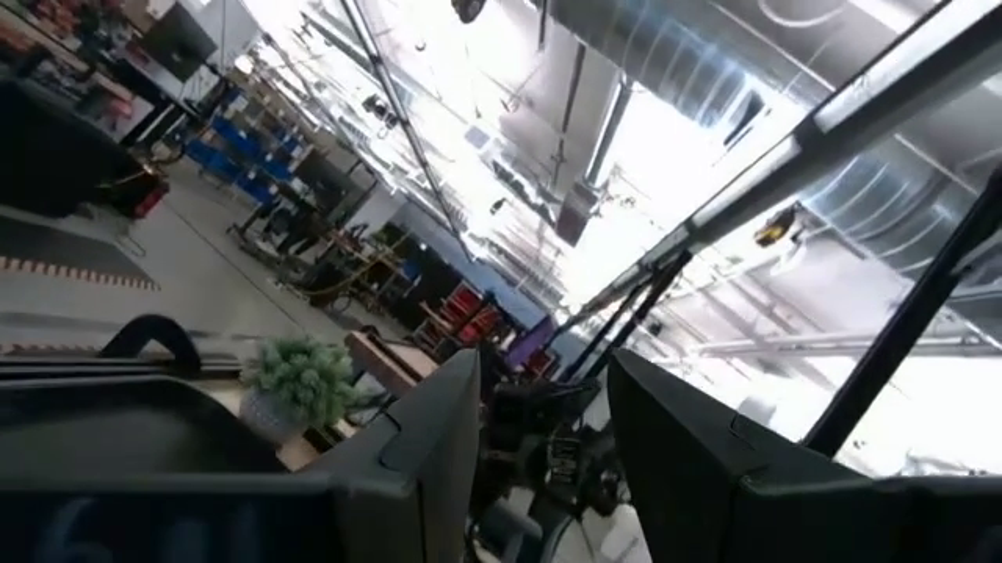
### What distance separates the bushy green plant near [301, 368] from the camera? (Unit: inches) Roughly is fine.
25

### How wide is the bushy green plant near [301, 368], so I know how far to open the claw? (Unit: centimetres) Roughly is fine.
9

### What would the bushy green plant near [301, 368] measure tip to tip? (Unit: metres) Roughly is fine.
0.14

